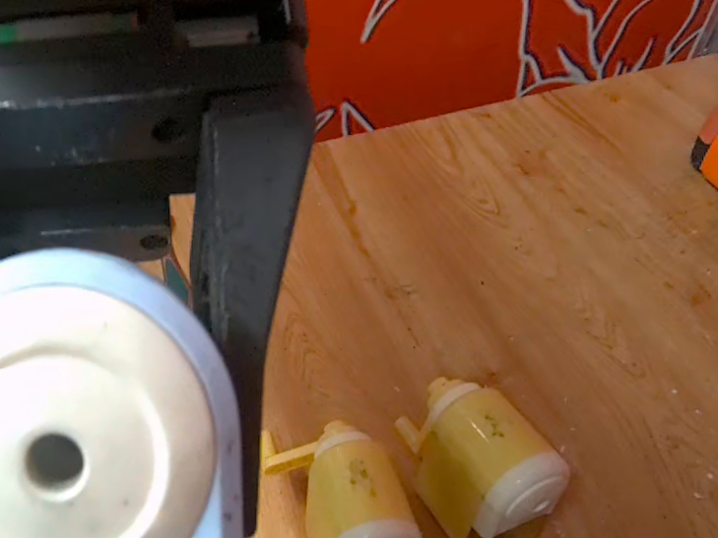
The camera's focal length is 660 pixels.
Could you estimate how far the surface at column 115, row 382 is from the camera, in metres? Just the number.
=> 0.085
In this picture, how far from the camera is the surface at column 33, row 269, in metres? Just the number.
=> 0.084
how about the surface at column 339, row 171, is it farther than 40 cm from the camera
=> yes
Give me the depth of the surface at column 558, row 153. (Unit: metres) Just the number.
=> 0.752
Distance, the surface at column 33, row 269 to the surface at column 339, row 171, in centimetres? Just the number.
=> 64.0
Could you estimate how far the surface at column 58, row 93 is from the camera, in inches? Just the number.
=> 4.7
